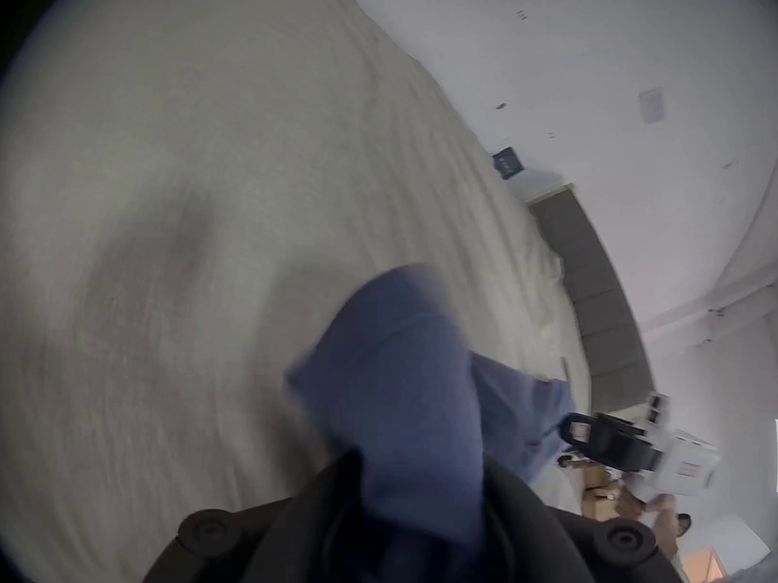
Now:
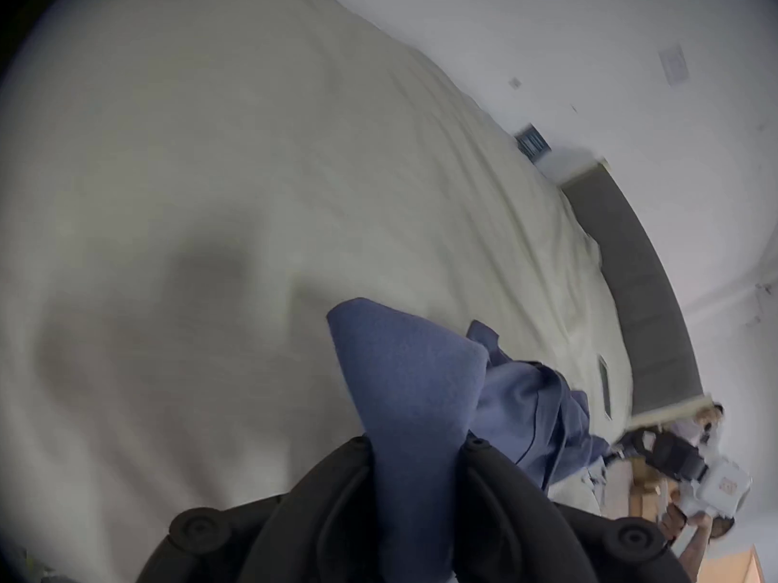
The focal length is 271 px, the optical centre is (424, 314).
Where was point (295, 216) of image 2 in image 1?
[361, 172]
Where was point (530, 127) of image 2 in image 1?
[508, 150]
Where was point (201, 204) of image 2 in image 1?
[286, 134]
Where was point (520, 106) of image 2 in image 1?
[502, 128]
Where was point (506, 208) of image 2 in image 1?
[493, 213]
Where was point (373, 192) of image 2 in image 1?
[410, 172]
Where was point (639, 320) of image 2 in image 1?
[596, 330]
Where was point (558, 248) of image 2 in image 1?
[529, 257]
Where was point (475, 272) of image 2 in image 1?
[478, 258]
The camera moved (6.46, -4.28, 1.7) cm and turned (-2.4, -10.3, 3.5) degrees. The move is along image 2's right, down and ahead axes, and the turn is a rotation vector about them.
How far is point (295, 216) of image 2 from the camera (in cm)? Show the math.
In image 1: (361, 172)
Lens distortion: too large to triangulate
Depth by eye ≈ 15.8 cm
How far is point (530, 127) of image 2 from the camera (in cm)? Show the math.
In image 1: (508, 150)
Lens distortion: too large to triangulate
Depth by eye ≈ 97.9 cm
